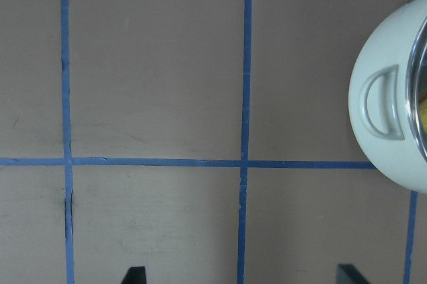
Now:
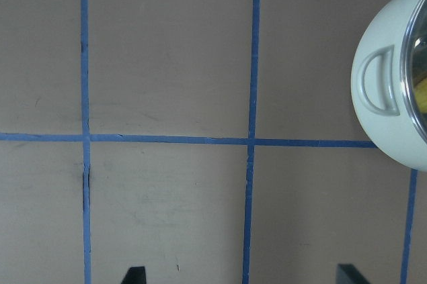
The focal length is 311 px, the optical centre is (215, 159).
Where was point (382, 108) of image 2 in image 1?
[386, 132]
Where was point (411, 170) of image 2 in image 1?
[411, 192]
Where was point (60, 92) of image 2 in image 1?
[40, 113]
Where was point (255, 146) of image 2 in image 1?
[249, 168]
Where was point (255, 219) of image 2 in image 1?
[250, 245]
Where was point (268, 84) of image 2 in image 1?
[261, 103]
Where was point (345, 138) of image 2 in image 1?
[342, 159]
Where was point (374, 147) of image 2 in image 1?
[373, 168]
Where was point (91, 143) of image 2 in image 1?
[73, 167]
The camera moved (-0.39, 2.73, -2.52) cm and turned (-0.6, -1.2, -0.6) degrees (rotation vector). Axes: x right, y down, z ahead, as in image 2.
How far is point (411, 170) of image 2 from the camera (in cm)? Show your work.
Same point in image 1: (411, 192)
Lens distortion: small
With the camera's turn undone = (411, 192) rotated by (0.6, 1.2, 0.6) degrees = (420, 191)
Parallax in y = 191 − 170 = 21 px
Pixels from centre = 191 − 159 = 32 px
Depth = (focal length × move down − pixels from centre × move ahead) ÷ parallax = (311 × 2.73 − 32 × (-2.52)) ÷ 21 = (849.03 − (-80.64)) ÷ 21 = 929.67 ÷ 21 = 44.3 cm
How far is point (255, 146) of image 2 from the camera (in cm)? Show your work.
Same point in image 1: (249, 168)
Lens distortion: small
With the camera's turn undone = (249, 168) rotated by (0.6, 1.2, 0.6) degrees = (256, 165)
Parallax in y = 165 − 146 = 19 px
Pixels from centre = 165 − 159 = 6 px
Depth = (focal length × move down − pixels from centre × move ahead) ÷ parallax = (311 × 2.73 − 6 × (-2.52)) ÷ 19 = (849.03 − (-15.12)) ÷ 19 = 864.15 ÷ 19 = 45.5 cm
